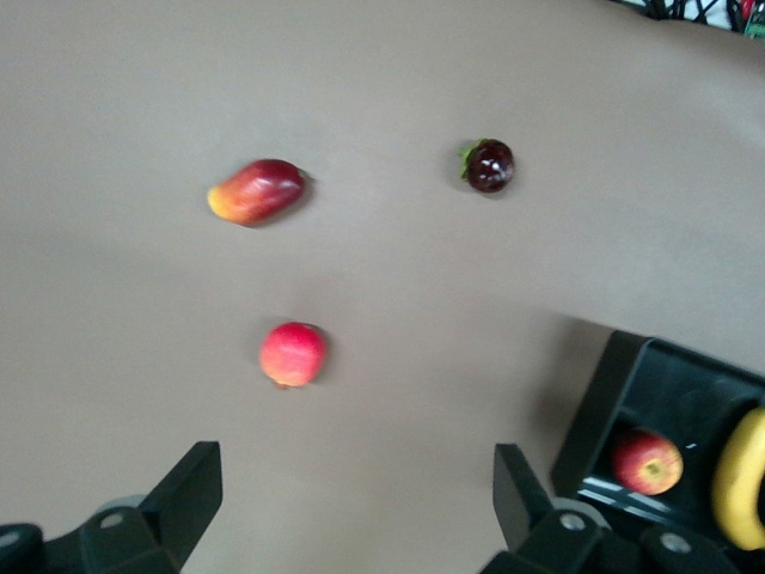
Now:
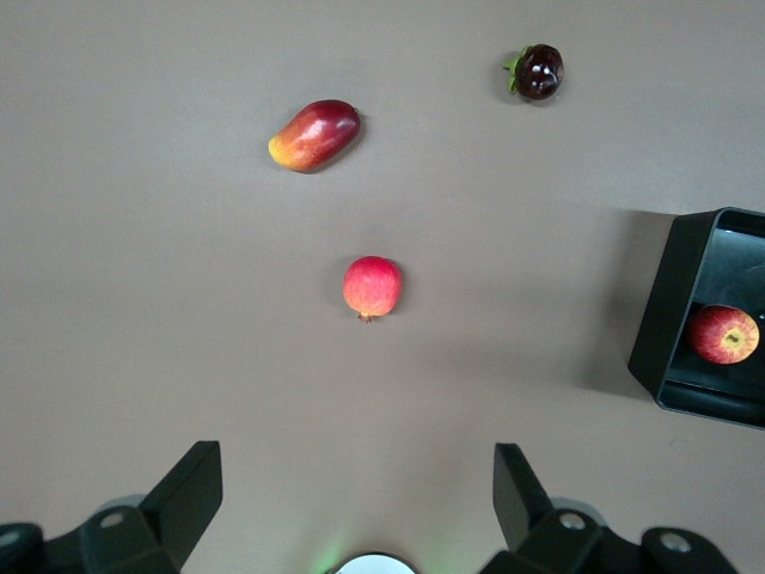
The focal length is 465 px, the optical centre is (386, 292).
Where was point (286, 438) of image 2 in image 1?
hidden
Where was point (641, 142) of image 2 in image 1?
[587, 250]
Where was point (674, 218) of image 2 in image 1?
[612, 331]
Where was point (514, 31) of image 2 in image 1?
[474, 120]
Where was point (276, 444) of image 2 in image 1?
hidden
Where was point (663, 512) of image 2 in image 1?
out of view
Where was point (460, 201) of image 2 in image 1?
[398, 279]
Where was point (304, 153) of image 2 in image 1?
[241, 209]
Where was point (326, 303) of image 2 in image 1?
[248, 361]
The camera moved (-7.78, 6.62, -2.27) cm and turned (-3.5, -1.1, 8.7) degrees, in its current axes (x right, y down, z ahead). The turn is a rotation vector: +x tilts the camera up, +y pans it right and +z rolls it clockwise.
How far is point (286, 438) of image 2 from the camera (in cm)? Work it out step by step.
Same point in image 1: hidden, so can't triangulate
Estimated depth ≈ 70.7 cm
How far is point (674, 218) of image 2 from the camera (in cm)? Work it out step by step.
Same point in image 1: (612, 331)
Lens distortion: small
With the camera's turn undone = (612, 331) rotated by (3.5, 1.1, -8.7) degrees = (624, 267)
Disparity in x = 624 − 674 = -50 px
Pixels from centre = 624 − 386 = 238 px
Depth = (focal length × move right − pixels from centre × move ahead) / disparity = (465 × (-7.78) − 238 × (-2.27)) / (-50) = (-3617.7 − (-540.26)) / (-50) = -3077.44 / (-50) = 61.5 cm
